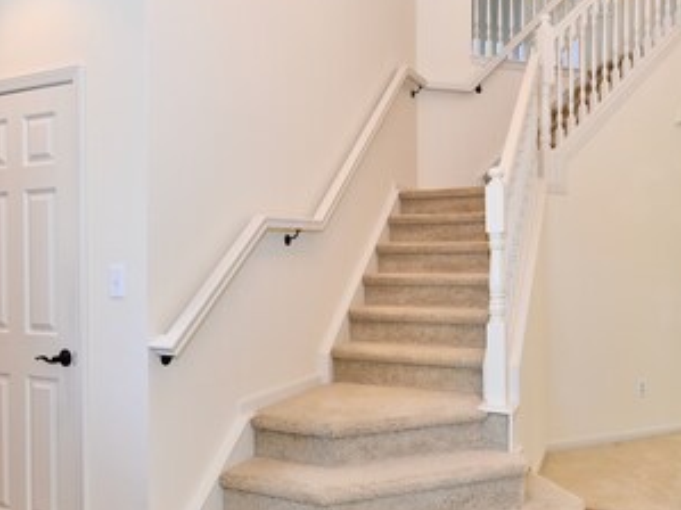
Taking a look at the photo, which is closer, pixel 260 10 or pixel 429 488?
pixel 429 488

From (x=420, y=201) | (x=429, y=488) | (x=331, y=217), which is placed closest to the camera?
(x=429, y=488)

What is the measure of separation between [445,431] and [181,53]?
6.54 feet

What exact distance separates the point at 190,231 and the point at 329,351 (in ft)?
3.99

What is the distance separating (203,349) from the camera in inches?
102

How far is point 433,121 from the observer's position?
4.92 meters

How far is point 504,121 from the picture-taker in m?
5.18

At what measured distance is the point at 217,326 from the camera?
105 inches

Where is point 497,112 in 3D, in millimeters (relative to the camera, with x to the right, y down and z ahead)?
(1369, -1217, 5179)

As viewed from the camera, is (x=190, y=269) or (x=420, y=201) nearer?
(x=190, y=269)

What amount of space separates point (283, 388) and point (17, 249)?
135 centimetres

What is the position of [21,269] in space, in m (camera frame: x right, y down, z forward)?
(-1.35, 0.07, 2.68)

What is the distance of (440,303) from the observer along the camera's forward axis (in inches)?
141

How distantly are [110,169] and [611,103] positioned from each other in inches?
136

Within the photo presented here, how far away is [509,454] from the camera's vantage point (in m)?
2.67

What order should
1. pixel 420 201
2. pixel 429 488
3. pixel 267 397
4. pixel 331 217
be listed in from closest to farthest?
pixel 429 488 < pixel 267 397 < pixel 331 217 < pixel 420 201

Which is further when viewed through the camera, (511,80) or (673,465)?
(511,80)

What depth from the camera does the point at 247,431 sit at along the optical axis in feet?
9.08

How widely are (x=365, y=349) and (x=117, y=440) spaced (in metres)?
1.38

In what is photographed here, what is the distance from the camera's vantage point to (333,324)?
3.51 m

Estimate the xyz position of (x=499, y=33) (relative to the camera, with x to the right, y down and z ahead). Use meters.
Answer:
(1.45, -1.98, 5.41)

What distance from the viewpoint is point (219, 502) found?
2586mm

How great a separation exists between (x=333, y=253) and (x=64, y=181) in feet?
4.95
